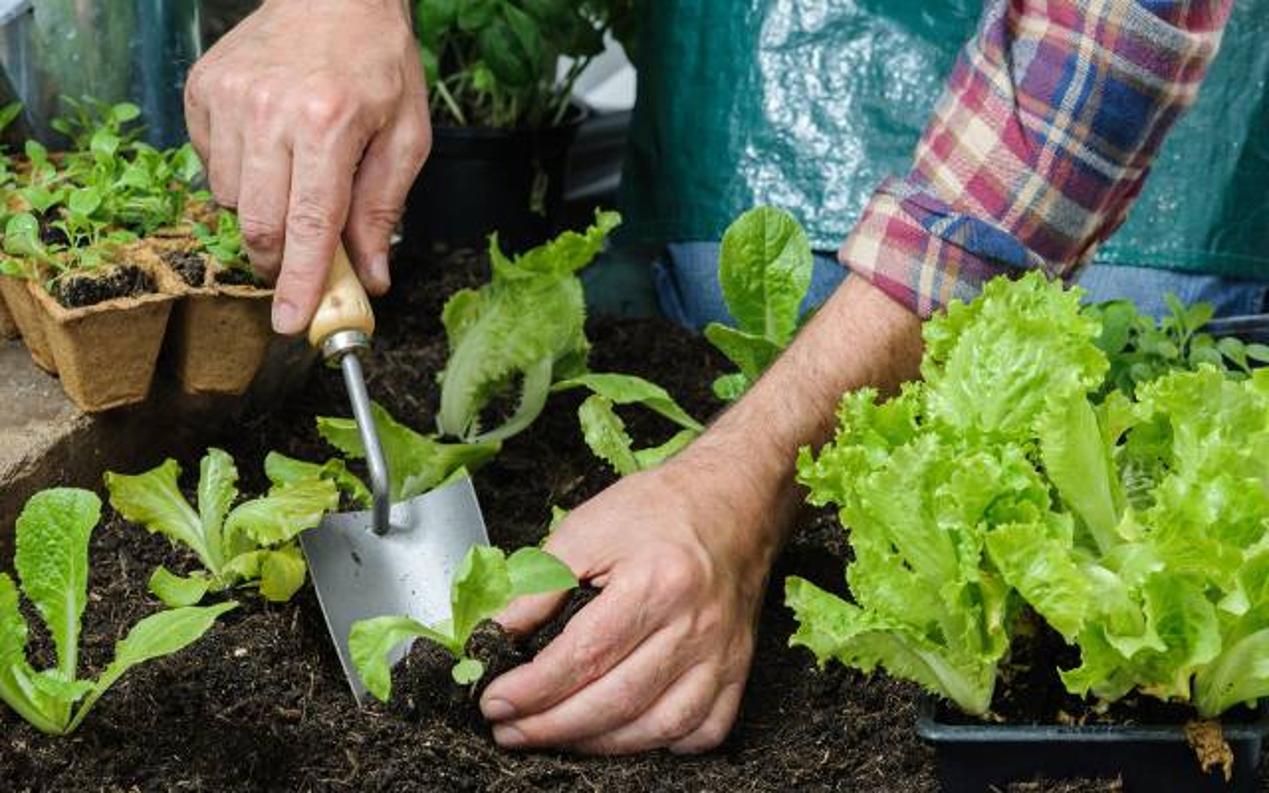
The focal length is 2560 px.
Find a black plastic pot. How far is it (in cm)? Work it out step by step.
Pixel: (490, 187)
Edge pixels: (405, 219), (568, 157)
Span in the image = √((568 − 405)² + (219 − 157)²) = 174 px
True span ≈ 13.0 cm
Distance from the camera = focal length × true span / span in the image = 2560 × 13.0 / 174 = 191.3 cm
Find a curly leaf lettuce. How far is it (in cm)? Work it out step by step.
Pixel: (225, 526)
Edge pixels: (112, 504), (320, 522)
Span in the image = √((320 − 112)² + (522 − 504)²) = 209 px
True span ≈ 10.9 cm
Distance from the camera = focal length × true span / span in the image = 2560 × 10.9 / 209 = 133.5 cm
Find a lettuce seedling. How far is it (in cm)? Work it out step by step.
Pixel: (944, 492)
Edge pixels: (873, 667), (1032, 274)
Span in the image = √((1032 − 873)² + (667 − 274)²) = 424 px
True span ≈ 19.3 cm
Distance from the camera = focal length × true span / span in the image = 2560 × 19.3 / 424 = 116.5 cm
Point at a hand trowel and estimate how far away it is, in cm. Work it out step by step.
Pixel: (387, 532)
Edge pixels: (340, 246), (403, 655)
Span in the image = √((403 − 340)² + (655 − 246)²) = 414 px
True span ≈ 21.6 cm
Distance from the camera = focal length × true span / span in the image = 2560 × 21.6 / 414 = 133.6 cm
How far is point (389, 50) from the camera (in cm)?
138.4
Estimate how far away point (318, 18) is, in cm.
138.7
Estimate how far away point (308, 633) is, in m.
1.33
